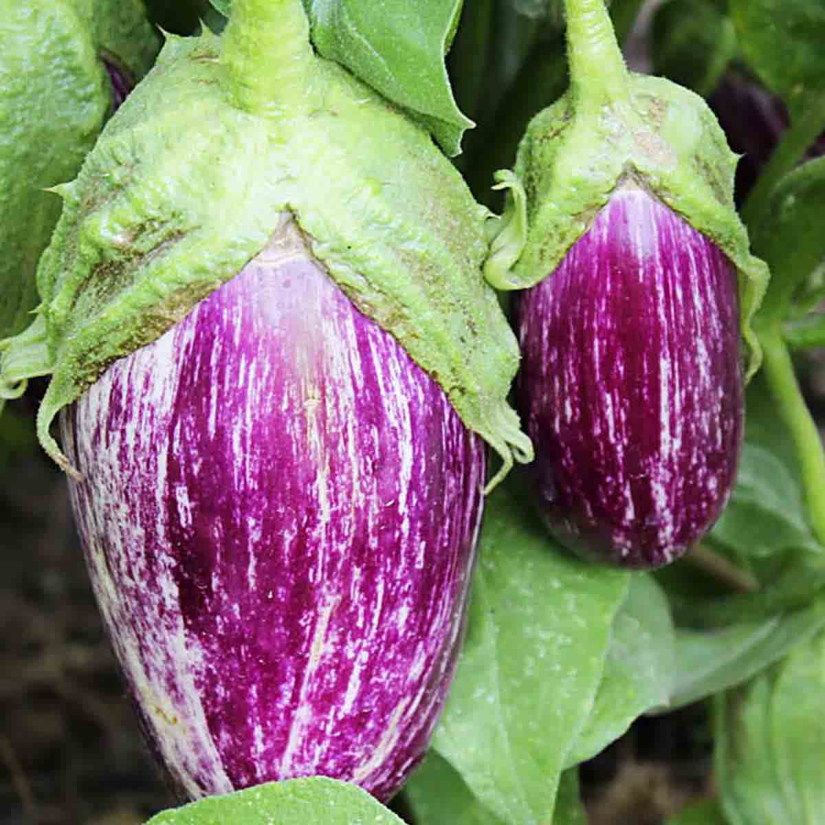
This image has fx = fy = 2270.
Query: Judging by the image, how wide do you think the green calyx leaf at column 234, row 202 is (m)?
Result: 0.09 m
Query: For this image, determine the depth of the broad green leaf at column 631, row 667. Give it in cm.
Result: 49 cm
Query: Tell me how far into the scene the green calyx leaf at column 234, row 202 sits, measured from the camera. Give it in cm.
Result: 38 cm
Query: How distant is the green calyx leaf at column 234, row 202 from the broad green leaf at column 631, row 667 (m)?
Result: 0.16 m
